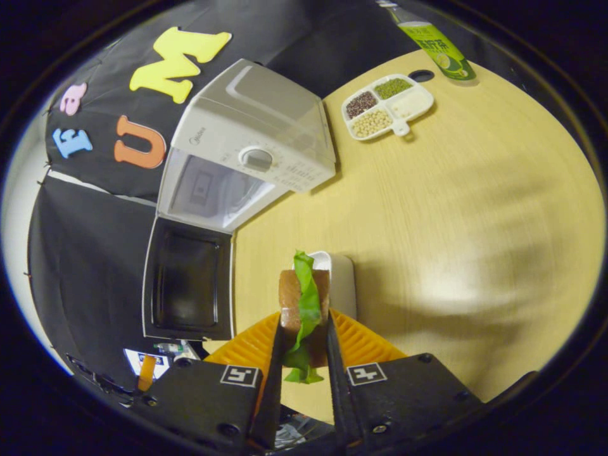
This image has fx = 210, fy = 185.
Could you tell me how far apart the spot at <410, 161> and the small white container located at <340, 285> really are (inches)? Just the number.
7.5
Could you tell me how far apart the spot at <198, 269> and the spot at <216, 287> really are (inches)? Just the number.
3.0
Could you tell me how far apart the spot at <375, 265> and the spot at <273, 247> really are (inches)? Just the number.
9.1
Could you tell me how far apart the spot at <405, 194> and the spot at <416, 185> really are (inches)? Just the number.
0.7
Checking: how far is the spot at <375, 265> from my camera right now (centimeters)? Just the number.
22.2
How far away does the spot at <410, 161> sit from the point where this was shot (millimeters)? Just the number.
215
